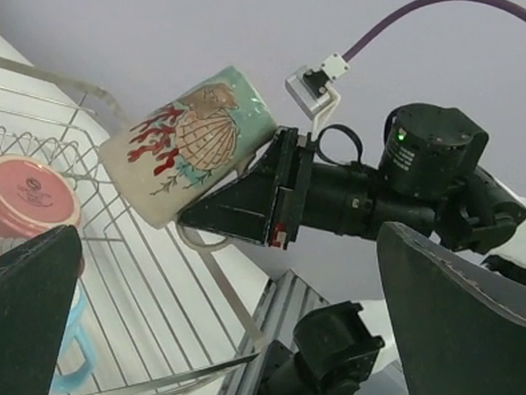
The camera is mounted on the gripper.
Lateral offset, tool tip to the blue cup near (63, 383), in cm? Just the number. Use signs: + is left. +12.3
how far away is the pink cup near (16, 196) from the camera in this shot
Give it in cm. Just the number. 37.9
How far laterally do the gripper fingers have to travel to be aligned with the pink cup near (16, 196), in cm? Just the number. Count left as positive. +15.3
What's the camera's distance to the blue cup near (63, 383), in cm? Just the number. 39.3
What's the fingertip-to-target distance if the target is the mug near (164, 162), in cm? Just the number. 27.9
